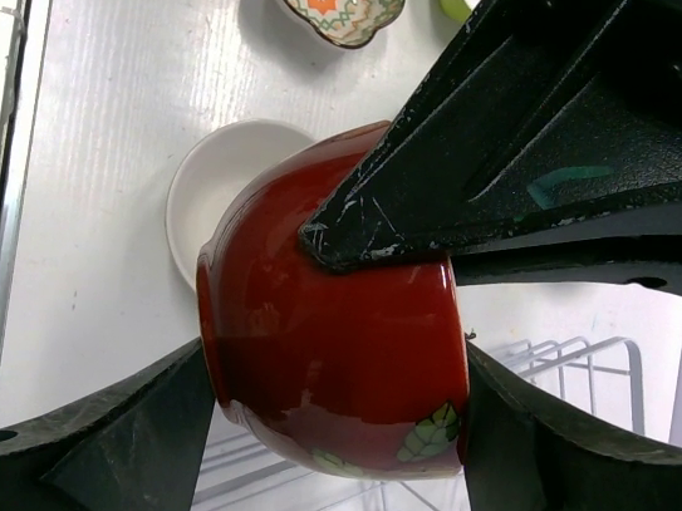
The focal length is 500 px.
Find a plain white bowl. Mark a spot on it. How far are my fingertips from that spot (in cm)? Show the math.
Where the fingertips would meet: pixel (332, 349), depth ~ 14.9 cm
Plain white bowl: pixel (209, 191), depth ~ 32.8 cm
Ahead = object depth - fingertip depth = 32.8 - 14.9 = 17.9 cm
Right of the fingertips ~ -8.9 cm
Down from the fingertips ~ -8.2 cm
Straight-line distance = sqrt(ahead**2 + right**2 + down**2) = sqrt(17.9**2 + (-8.9)**2 + (-8.2)**2) = 21.6 cm
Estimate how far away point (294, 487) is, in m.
0.37
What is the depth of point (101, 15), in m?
0.29
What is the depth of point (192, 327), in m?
0.33
